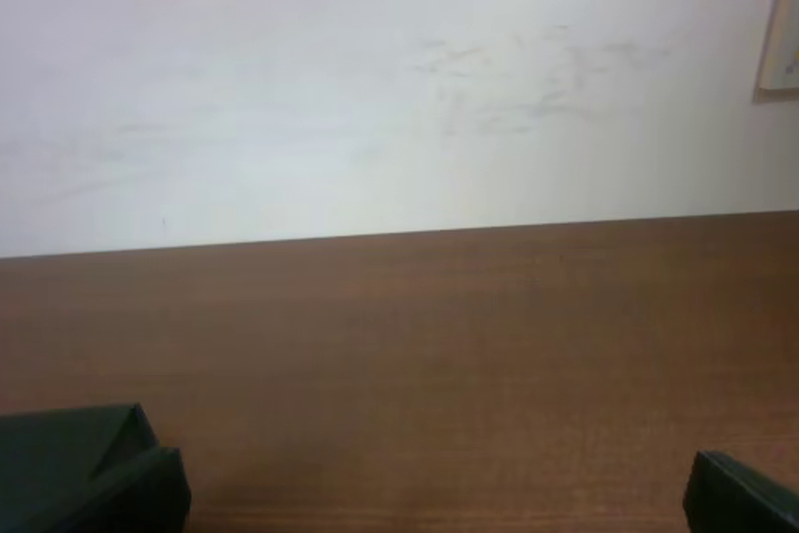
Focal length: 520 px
Along the gripper's forward direction, how far do the fingertips have left to the container at <26, 455>? 106 mm
How much lateral travel brings the tool tip in line with the container at <26, 455>? left by 186 mm
